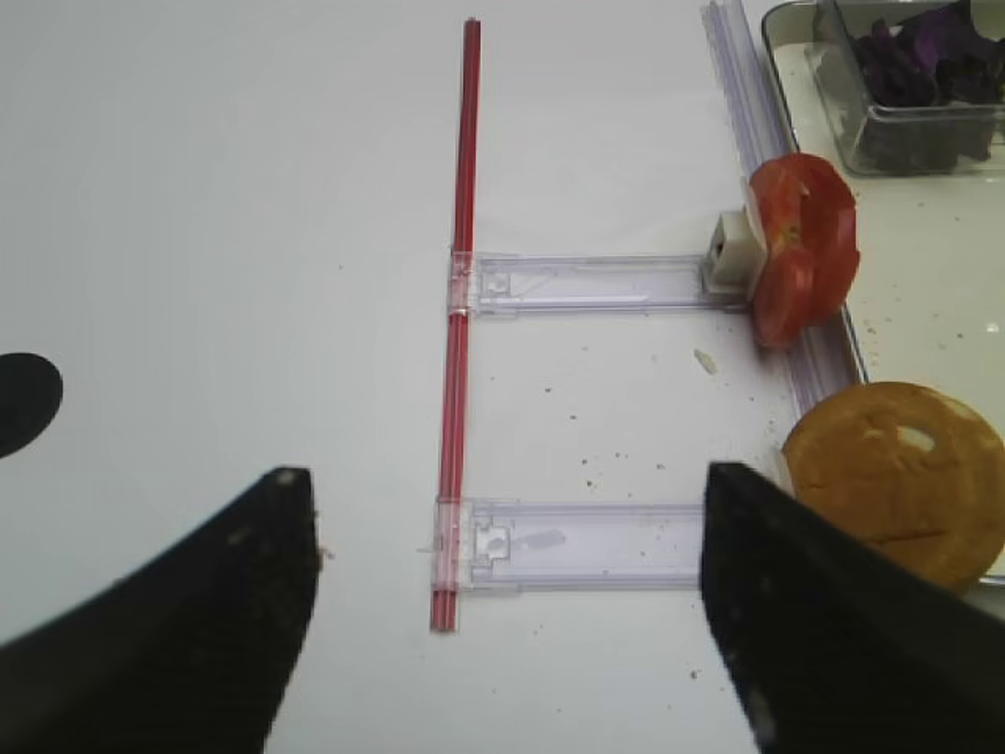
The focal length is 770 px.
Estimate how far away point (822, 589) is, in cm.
8.1
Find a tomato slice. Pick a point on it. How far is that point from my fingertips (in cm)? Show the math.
Where the fingertips would meet: pixel (510, 518), depth ≈ 12.1 cm
Tomato slice: pixel (804, 200), depth ≈ 35.8 cm
Ahead = object depth - fingertip depth = 35.8 - 12.1 = 23.7 cm
Right of the fingertips ≈ 13.8 cm
Down from the fingertips ≈ -9.3 cm
Total distance = √(ahead² + right² + down²) = √(23.7² + 13.8² + (-9.3)²) = 29.0 cm
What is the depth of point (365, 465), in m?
0.355
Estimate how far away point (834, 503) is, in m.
0.301
